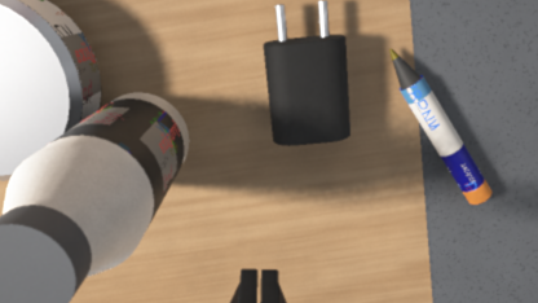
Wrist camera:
I want to know how far the bottle seen at [78, 207] is from the camera.
=> Looks like 15.5 cm.
I want to know how far the marker seen at [441, 131] is from the camera.
=> Looks like 25.1 cm.
I want to know how far the plug seen at [308, 84] is from the camera.
=> Looks like 23.2 cm.
I want to know how far the surface at [533, 36] is from the camera.
=> Looks like 24.8 cm.
Which way and how far, horizontally and vertically, to line the fingers up with the bottle seen at [78, 207]?
=> Shift it 5.3 cm to the left and 3.1 cm up.
Tell me the horizontal and vertical moves to align the end effector with the marker seen at [441, 131].
=> About 8.6 cm to the right and 2.3 cm up.
